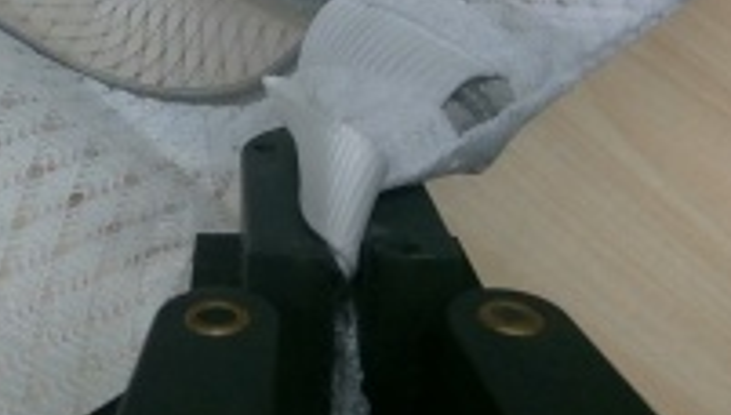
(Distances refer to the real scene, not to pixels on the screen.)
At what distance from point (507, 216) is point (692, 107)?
2.61 inches

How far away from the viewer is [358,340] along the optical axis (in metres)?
0.09

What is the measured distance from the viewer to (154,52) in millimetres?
205

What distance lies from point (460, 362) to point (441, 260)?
0.01 metres

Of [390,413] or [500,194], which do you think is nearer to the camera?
[390,413]

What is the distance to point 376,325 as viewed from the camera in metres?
0.08

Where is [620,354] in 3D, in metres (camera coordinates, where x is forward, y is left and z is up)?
(0.222, -0.065, -0.038)

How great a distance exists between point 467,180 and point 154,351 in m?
0.16

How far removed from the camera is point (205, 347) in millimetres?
68

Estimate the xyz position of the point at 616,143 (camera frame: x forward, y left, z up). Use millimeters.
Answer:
(234, -69, 19)

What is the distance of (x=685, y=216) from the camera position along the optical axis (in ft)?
0.77

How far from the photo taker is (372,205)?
0.09m

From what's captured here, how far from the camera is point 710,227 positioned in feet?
0.77

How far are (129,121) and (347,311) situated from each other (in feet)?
0.40

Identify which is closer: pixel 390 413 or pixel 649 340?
pixel 390 413

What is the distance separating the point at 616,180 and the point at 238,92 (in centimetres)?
10.8

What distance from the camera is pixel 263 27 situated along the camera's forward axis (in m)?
0.21

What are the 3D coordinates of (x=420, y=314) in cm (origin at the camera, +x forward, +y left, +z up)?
(8.1, -0.5, -1.0)

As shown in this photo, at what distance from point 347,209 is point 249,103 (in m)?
0.12

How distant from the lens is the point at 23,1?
0.662 feet
